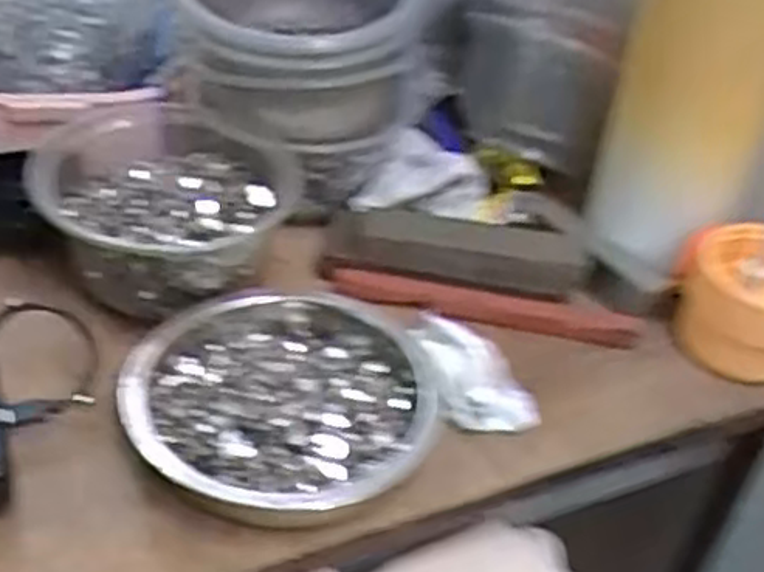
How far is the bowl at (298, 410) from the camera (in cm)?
41.8
